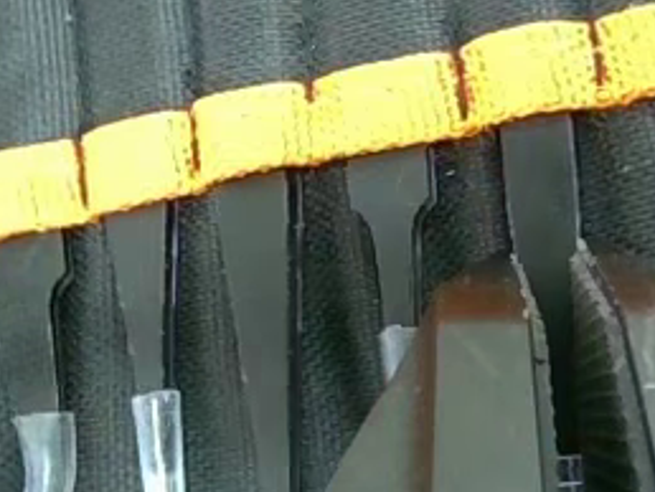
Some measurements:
farther of pixel (643, 320) and pixel (250, 34): pixel (250, 34)
nearer to lens (pixel (194, 262) / pixel (498, 318)): pixel (498, 318)
pixel (635, 265) z-depth (centimetres): 8.5
